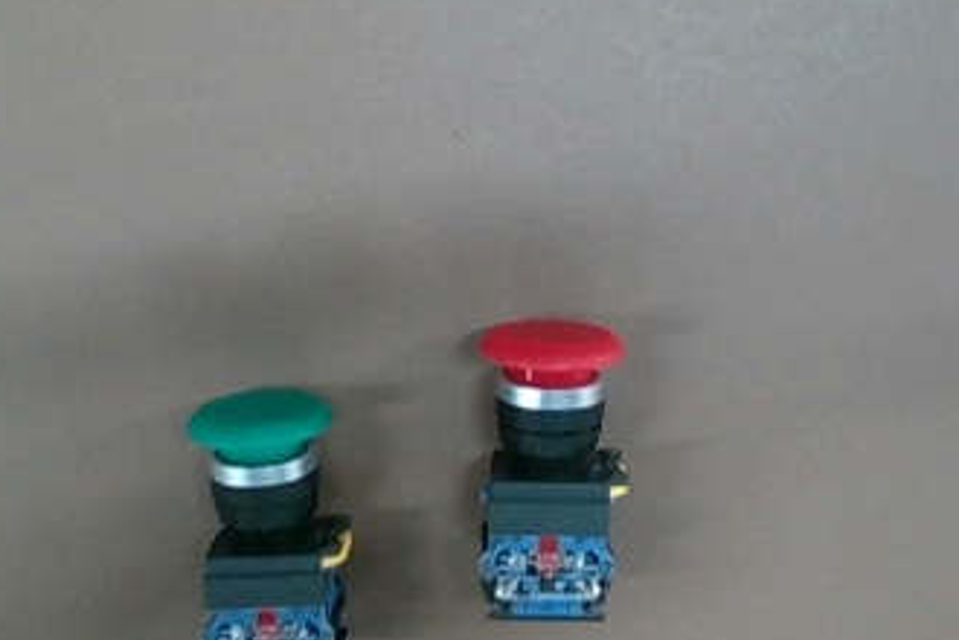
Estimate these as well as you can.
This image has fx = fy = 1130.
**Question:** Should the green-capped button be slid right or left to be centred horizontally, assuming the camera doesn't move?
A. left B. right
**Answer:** B

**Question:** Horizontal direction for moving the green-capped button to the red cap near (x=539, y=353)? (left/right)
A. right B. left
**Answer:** A

